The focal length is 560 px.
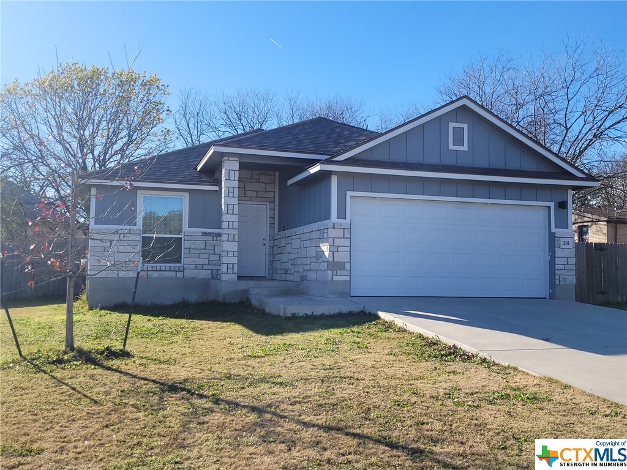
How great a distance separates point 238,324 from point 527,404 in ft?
19.7

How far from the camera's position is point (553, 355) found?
23.7ft

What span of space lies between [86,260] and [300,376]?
857 cm

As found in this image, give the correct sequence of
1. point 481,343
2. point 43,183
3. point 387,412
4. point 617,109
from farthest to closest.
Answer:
point 617,109 → point 43,183 → point 481,343 → point 387,412

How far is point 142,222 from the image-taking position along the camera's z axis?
13977 millimetres

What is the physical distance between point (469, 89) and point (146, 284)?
779 inches

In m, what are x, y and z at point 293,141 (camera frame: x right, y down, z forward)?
(-0.50, -2.37, 13.98)

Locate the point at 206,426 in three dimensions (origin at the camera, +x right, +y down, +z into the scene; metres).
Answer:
(-0.93, 1.66, 4.80)

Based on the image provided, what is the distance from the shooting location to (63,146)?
817 cm

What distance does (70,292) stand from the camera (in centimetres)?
754

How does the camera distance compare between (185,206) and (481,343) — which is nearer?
(481,343)

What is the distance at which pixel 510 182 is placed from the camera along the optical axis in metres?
12.6

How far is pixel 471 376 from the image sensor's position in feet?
20.8

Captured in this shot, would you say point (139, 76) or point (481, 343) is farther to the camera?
point (139, 76)

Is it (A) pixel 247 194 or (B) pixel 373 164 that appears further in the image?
(A) pixel 247 194

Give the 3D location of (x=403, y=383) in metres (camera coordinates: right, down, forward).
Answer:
(0.97, 1.60, 6.00)

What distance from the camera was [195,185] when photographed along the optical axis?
14.1 m

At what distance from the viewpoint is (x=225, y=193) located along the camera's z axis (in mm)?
12961

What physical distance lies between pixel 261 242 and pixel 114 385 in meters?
9.92

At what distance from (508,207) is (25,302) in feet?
48.6

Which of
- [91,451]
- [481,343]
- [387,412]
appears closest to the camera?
[91,451]

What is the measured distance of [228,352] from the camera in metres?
7.74

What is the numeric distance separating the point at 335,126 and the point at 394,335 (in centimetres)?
950
